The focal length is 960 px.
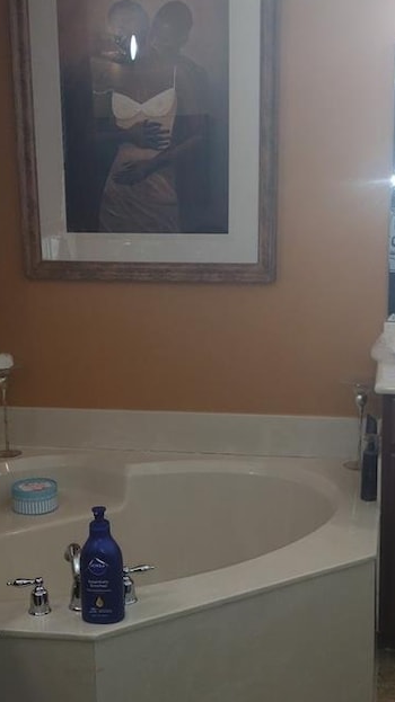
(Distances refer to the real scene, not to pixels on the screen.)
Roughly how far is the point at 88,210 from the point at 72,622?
5.24ft

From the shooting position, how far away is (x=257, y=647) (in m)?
2.29

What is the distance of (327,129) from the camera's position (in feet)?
10.2

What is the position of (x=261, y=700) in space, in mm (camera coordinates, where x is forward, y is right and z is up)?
(2313, 157, -860)

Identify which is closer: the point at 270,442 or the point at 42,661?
the point at 42,661

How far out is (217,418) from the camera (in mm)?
3310

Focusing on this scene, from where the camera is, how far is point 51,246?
332 centimetres

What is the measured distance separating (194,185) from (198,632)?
1.56 meters

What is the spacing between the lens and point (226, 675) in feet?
7.39

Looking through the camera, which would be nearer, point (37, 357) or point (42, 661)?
point (42, 661)

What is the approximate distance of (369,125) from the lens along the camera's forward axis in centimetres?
307

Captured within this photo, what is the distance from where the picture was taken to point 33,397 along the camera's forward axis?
345cm

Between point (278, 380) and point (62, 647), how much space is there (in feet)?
4.70

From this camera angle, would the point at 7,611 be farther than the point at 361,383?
No

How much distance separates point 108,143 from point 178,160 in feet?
0.80

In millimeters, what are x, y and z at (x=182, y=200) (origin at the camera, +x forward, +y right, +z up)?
(3205, -50, 498)

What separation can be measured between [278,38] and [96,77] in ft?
1.97

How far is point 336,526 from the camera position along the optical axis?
8.57 feet

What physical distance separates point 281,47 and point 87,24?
64 centimetres

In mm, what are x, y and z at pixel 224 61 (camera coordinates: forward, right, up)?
(3111, 84, 920)

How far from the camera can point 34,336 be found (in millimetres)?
3404
